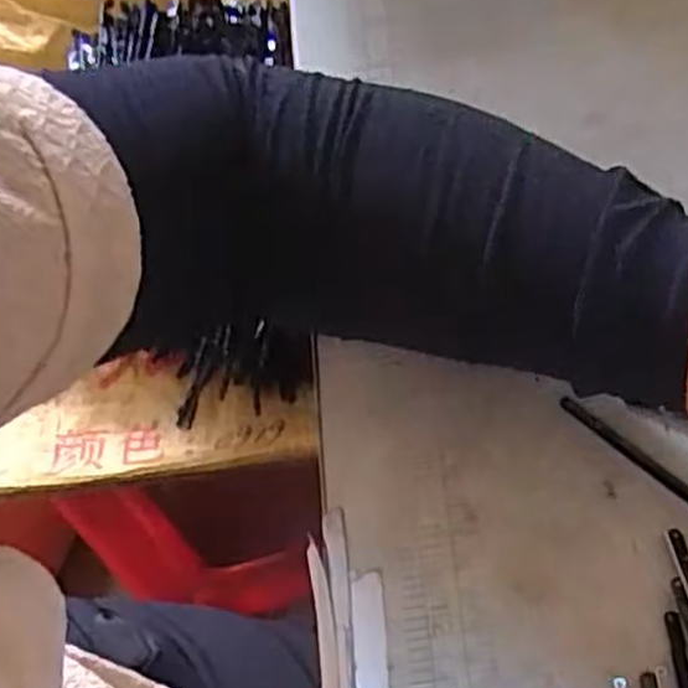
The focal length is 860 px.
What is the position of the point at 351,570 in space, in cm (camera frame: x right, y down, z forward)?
(0.2, 7.1, 26.6)

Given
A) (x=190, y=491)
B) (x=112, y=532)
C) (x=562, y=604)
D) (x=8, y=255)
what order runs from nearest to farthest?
(x=8, y=255) → (x=562, y=604) → (x=112, y=532) → (x=190, y=491)

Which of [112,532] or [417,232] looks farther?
[112,532]

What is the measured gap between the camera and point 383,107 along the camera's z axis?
0.253 m

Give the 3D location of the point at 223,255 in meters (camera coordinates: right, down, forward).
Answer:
(-0.039, -0.029, 0.298)

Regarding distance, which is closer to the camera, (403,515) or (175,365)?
(403,515)

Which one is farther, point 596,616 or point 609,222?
point 596,616

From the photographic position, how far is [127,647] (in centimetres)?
39.7

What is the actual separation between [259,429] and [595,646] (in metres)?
0.323

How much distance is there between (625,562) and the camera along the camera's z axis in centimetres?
25.5

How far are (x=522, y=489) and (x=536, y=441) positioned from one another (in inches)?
0.67

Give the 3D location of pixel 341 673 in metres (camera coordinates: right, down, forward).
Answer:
(-0.001, 0.098, 0.250)

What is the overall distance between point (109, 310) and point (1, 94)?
0.176 ft

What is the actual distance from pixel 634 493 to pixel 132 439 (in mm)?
359

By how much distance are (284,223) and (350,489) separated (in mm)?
88

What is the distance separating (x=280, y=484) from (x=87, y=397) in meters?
0.369

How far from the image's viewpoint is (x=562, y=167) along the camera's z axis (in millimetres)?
241

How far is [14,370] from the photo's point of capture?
218 millimetres

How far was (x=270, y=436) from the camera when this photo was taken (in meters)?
0.536

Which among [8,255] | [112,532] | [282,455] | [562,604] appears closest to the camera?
[8,255]

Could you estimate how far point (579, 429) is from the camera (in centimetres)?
27.9

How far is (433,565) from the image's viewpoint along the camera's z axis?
26.4 centimetres

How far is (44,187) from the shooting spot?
0.691 ft
